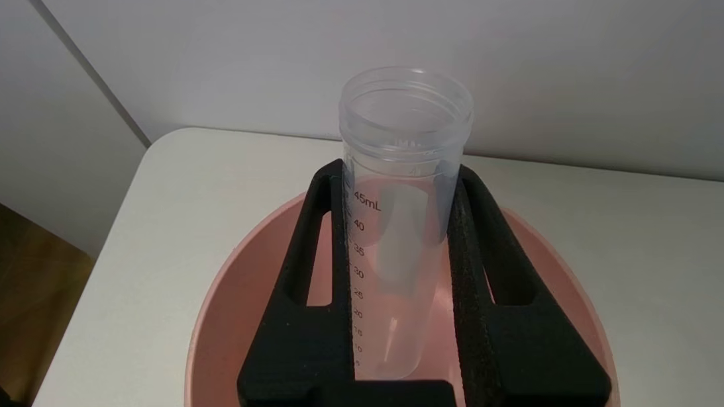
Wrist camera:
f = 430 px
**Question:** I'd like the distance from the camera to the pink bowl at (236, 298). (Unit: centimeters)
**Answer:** 17.5 centimeters

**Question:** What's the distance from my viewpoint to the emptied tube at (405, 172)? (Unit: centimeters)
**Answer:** 10.4 centimeters

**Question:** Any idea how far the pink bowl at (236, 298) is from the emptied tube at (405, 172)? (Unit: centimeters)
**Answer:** 10.4 centimeters

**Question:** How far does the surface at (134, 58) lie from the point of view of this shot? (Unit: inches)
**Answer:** 9.0 inches

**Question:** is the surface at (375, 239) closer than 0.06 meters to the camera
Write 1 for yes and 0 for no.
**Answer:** 0

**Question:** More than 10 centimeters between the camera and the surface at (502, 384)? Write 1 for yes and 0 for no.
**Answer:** 0

